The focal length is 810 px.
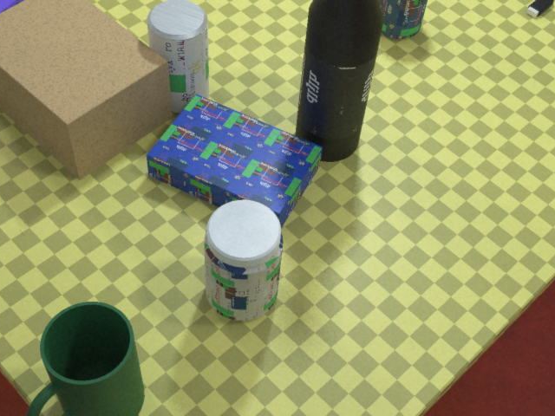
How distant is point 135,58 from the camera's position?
88.2 cm

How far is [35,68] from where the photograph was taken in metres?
0.865

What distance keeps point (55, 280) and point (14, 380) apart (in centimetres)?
11.1

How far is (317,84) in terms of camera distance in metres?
0.840

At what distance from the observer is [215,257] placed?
731mm

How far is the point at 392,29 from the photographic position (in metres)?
1.043

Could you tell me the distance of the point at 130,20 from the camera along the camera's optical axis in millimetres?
1054

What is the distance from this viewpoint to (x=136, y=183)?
2.945ft

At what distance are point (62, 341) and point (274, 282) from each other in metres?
0.201

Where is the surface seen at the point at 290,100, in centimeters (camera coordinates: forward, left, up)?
(98.5, -1.6, 13.1)

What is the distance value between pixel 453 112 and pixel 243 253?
40.1 centimetres

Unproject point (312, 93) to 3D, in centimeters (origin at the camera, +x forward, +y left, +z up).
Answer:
(85.5, -3.7, 12.2)

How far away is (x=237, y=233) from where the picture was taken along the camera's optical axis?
2.387ft

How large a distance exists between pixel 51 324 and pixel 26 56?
0.342m

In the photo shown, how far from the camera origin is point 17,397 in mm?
1547

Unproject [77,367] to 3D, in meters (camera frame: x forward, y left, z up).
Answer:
(0.752, 0.185, -0.148)
